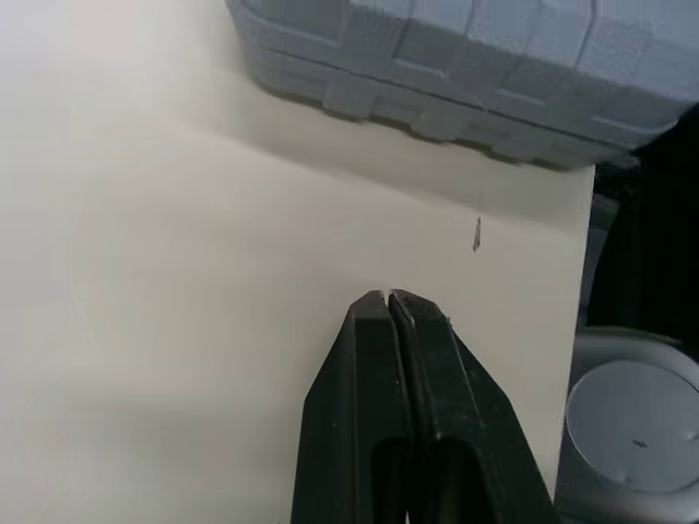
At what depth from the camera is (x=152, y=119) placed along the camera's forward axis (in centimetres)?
11.1

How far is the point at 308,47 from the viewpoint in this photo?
9.4cm

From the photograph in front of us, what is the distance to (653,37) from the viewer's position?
8.6cm

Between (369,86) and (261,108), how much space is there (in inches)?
1.28

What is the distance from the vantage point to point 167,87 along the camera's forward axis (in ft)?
0.372

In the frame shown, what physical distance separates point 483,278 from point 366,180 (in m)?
0.042

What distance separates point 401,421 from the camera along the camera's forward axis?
0.059m

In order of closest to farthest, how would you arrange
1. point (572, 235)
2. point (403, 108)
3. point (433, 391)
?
point (433, 391)
point (403, 108)
point (572, 235)

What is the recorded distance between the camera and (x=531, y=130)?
108 millimetres

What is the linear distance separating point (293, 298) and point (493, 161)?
0.071m

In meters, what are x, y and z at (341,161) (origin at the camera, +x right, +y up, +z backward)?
(-0.003, 0.028, -0.119)

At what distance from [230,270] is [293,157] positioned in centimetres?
3.4

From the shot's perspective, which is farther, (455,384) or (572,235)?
(572,235)

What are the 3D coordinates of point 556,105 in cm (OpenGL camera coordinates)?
(4.6, 3.6, -9.8)

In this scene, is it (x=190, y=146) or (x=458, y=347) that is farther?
(x=190, y=146)

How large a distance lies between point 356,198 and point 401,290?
0.034 metres

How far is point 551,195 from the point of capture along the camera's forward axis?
130mm

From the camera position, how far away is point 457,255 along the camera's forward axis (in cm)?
11.9

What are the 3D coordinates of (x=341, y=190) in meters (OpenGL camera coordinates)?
(-0.003, 0.019, -0.117)

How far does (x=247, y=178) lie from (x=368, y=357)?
6.5 centimetres

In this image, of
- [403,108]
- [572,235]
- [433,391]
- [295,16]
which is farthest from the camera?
[572,235]

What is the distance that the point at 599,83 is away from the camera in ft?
0.295

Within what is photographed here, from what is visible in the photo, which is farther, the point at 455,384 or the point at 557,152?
the point at 557,152
